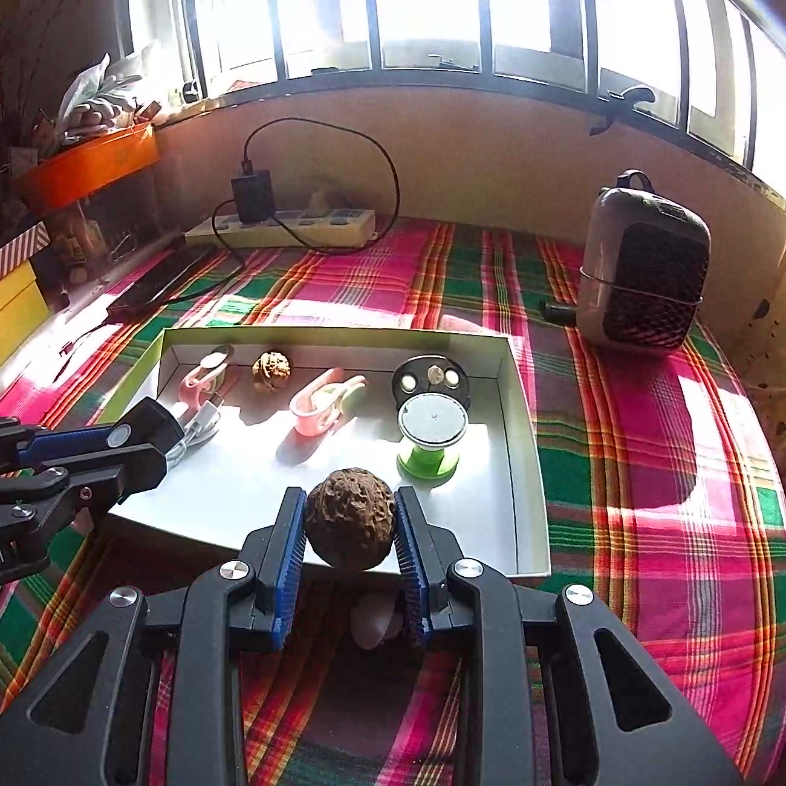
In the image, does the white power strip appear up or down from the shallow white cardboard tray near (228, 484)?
Up.
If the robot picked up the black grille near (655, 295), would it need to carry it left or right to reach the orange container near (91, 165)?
Left.
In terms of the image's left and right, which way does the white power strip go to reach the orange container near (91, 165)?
Left.
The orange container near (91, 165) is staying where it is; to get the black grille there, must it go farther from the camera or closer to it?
Farther.
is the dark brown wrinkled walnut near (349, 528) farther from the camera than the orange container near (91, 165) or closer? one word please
Closer.
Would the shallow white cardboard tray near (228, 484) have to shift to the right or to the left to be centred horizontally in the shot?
Right.
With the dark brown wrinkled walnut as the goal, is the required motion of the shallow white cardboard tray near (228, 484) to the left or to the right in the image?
Right.
